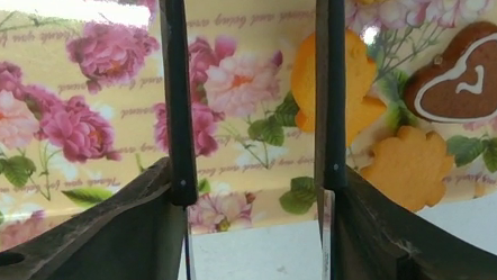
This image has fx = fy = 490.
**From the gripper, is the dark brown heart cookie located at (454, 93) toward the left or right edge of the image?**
right

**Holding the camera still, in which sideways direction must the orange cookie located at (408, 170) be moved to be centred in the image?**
left

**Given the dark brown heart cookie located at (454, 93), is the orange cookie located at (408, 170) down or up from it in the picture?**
down

